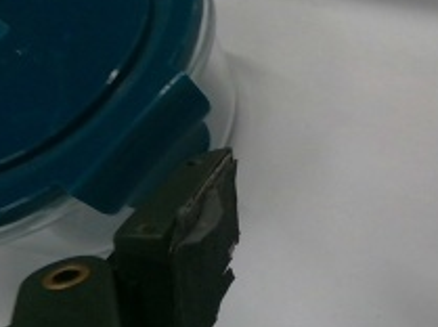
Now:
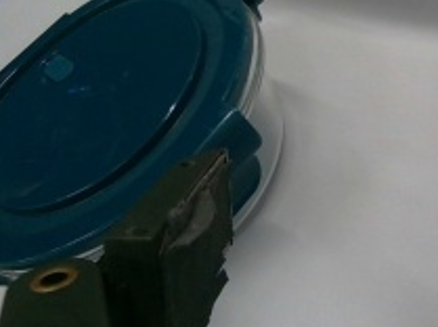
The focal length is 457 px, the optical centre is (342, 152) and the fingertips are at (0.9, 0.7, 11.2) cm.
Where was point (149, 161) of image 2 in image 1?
[89, 125]
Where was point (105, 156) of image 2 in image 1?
[42, 120]
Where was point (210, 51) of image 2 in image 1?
[158, 15]
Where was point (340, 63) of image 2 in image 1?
[294, 37]
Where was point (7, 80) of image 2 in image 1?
out of view
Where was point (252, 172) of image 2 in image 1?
[201, 139]
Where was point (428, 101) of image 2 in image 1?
[384, 75]
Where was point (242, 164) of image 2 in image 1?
[190, 130]
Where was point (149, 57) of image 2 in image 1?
[92, 20]
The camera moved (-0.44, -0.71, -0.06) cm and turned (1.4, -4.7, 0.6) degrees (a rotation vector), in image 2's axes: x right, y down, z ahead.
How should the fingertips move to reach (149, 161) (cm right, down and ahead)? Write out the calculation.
Match in image 1: (89, 125)
Lens distortion: small
Corrected for the turn = (89, 125) rotated by (-1.4, 4.7, -0.6) degrees = (136, 139)
Parallax in y = 139 - 161 = -22 px
Pixels from centre = 139 - 152 = -13 px
Depth = (focal length · move down - pixels from centre · move ahead) / parallax = (457 · (-0.71) - (-13) · (-0.06)) / (-22) = (-324.47 - 0.78) / (-22) = -325.25 / (-22) = 14.8 cm
Right of the camera = (x - centre x) · depth / focal length = (149 - 342) · 14.8 / 457 = -6.3 cm
Down from the camera = (y - centre y) · depth / focal length = (161 - 152) · 14.8 / 457 = 0.3 cm
Offset = (right, down, depth) - fingertips = (-6.3, 0.3, 14.8) - (0.9, 0.7, 11.2) = (-7.2, -0.4, 3.6) cm
Is that point where the fingertips would close? no
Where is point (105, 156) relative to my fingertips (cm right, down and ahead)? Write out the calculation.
Match in image 1: (42, 120)
Lens distortion: small
Corrected for the turn = (42, 120) rotated by (-1.4, 4.7, -0.6) degrees = (93, 135)
Parallax in y = 135 - 156 = -21 px
Pixels from centre = 135 - 152 = -17 px
Depth = (focal length · move down - pixels from centre · move ahead) / parallax = (457 · (-0.71) - (-17) · (-0.06)) / (-21) = (-324.47 - 1.02) / (-21) = -325.49 / (-21) = 15.5 cm
Right of the camera = (x - centre x) · depth / focal length = (105 - 342) · 15.5 / 457 = -8.0 cm
Down from the camera = (y - centre y) · depth / focal length = (156 - 152) · 15.5 / 457 = 0.1 cm
Offset = (right, down, depth) - fingertips = (-8.0, 0.1, 15.5) - (0.9, 0.7, 11.2) = (-8.9, -0.6, 4.3) cm
Is that point where the fingertips would close? no
